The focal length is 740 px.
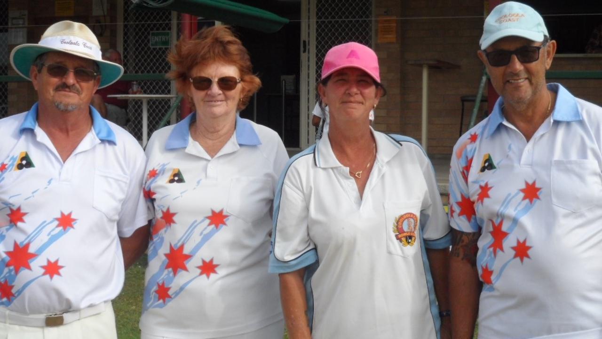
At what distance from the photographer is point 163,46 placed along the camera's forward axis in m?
11.7

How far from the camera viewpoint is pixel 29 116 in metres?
3.24

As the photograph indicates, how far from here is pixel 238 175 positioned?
3260mm

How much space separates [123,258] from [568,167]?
2.00 metres

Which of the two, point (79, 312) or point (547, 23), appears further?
point (547, 23)

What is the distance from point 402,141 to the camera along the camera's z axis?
3.06 meters

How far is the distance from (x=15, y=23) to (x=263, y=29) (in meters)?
7.33

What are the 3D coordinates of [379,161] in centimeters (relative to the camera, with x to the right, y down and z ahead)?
(31, -3, 295)

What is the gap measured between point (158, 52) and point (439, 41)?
446 centimetres

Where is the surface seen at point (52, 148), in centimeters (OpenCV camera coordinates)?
(-106, -9, 315)

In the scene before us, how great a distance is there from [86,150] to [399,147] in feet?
4.45

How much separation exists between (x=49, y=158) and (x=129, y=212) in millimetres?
432

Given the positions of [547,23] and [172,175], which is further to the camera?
[547,23]

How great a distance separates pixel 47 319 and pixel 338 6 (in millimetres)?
8684

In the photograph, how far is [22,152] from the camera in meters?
3.13

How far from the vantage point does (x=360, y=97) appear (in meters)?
2.91

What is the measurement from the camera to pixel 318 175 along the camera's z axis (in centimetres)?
292

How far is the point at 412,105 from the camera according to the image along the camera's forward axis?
10.7 metres

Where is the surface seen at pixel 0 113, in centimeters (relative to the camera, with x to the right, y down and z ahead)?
(-502, -94, 1231)

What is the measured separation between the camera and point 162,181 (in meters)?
3.24
